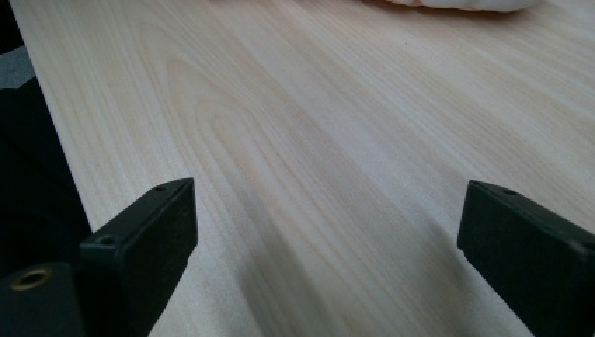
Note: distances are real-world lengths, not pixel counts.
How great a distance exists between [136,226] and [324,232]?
0.070 meters

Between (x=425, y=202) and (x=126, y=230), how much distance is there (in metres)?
0.099

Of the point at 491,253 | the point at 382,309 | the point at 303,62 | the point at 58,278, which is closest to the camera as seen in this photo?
the point at 58,278

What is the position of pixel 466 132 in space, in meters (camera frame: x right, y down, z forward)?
(0.069, -0.015, 0.124)

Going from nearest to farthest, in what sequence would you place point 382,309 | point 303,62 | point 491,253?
point 491,253, point 382,309, point 303,62

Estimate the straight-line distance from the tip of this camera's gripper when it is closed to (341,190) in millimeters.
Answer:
14

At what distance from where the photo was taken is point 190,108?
0.498 feet

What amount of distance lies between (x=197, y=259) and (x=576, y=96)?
0.166 metres

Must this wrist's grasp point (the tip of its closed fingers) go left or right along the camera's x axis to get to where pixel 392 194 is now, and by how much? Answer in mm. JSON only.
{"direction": "right", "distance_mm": 28}

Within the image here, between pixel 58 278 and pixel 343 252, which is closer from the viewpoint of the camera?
pixel 58 278

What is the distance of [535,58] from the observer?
0.440ft

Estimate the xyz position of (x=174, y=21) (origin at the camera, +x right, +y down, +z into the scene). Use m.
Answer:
(-0.074, -0.088, 0.182)

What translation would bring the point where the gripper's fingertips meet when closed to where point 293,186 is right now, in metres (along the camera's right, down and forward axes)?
(-0.010, 0.001, 0.014)

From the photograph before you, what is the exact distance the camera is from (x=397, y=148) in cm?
12.6

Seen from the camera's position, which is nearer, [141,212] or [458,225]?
[141,212]

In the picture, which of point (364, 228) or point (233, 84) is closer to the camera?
point (364, 228)

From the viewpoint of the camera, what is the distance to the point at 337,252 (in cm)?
11.2

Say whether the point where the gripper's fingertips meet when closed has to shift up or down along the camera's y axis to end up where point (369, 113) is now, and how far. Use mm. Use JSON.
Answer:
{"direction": "up", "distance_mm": 31}

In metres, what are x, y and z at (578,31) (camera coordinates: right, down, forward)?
(0.127, -0.061, 0.137)

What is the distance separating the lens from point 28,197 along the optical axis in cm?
24.0

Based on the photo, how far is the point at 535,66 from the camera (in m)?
0.132

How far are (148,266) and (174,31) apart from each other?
157 mm

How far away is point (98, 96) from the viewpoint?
16.5 cm

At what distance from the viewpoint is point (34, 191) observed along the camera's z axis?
0.243 m

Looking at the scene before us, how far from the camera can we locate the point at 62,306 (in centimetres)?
4.8

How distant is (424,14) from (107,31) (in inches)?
7.35

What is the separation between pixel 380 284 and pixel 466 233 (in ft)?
0.117
